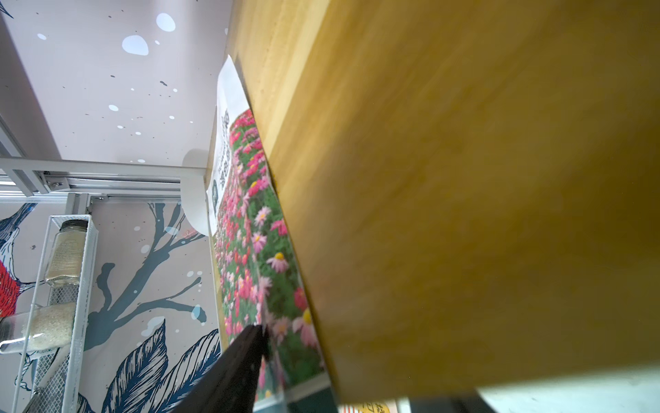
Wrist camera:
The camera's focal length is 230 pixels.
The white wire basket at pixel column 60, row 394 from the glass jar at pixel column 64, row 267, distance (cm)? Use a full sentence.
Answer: distance from the white wire basket at pixel column 60, row 394 to the glass jar at pixel column 64, row 267 is roughly 17.9 cm
